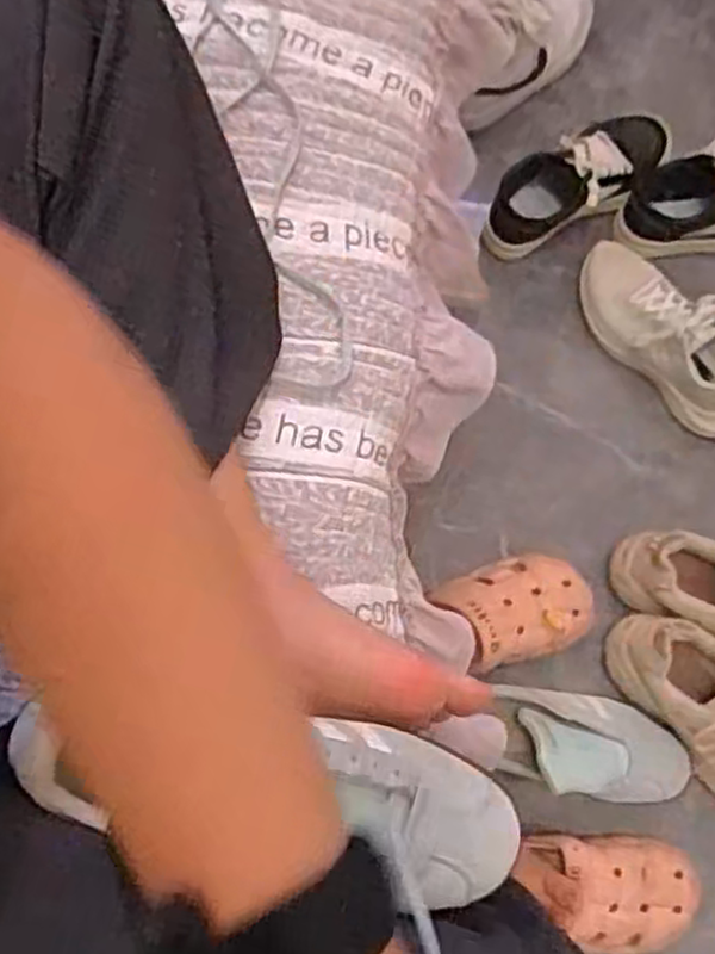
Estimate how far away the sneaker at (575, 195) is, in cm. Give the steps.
Edges: (482, 229), (669, 135)
Physical size parallel to the image plane ~ 24.3 cm
Size in the image = sqrt((669 - 482)**2 + (229 - 135)**2) = 209 px
Focal length ~ 880 px
Distance from the camera = focal length * physical size / size in the image = 880 * 24.3 / 209 = 102.3 cm
